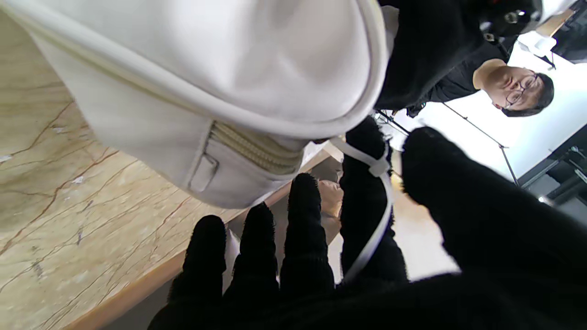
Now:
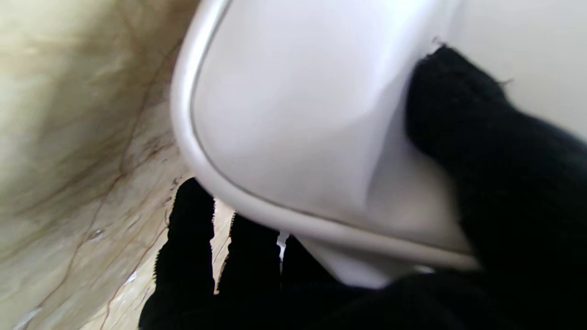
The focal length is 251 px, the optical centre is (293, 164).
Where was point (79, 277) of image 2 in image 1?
[41, 154]
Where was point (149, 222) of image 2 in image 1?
[98, 143]
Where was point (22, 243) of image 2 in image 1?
[15, 109]
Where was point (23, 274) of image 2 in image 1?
[10, 128]
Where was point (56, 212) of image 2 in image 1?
[37, 101]
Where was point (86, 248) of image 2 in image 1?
[49, 135]
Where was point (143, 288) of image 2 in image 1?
[87, 199]
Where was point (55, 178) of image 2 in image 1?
[41, 81]
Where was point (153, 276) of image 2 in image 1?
[97, 193]
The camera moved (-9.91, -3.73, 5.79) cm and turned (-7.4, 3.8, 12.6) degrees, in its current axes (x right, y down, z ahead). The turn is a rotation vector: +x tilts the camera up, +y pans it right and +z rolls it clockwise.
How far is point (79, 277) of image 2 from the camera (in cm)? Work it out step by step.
In image 1: (41, 154)
Lens distortion: small
Corrected for the turn = (41, 154) rotated by (7.4, -3.8, -12.6) degrees = (6, 181)
Parallax in y = 181 - 277 = -96 px
Pixels from centre = 181 - 164 = 17 px
Depth = (focal length · move down - pixels from centre · move ahead) / parallax = (251 · (-3.73) - 17 · 5.79) / (-96) = (-936.23 - 98.43) / (-96) = -1034.66 / (-96) = 10.8 cm
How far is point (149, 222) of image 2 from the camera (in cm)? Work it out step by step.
In image 1: (98, 143)
Lens distortion: small
Corrected for the turn = (98, 143) rotated by (7.4, -3.8, -12.6) degrees = (65, 156)
Parallax in x = 65 - 149 = -84 px
Pixels from centre = 65 - 293 = -228 px
Depth = (focal length · move right - pixels from centre · move ahead) / parallax = (251 · (-9.91) - (-228) · 5.79) / (-84) = (-2487.41 - (-1320.12)) / (-84) = -1167.29 / (-84) = 13.9 cm
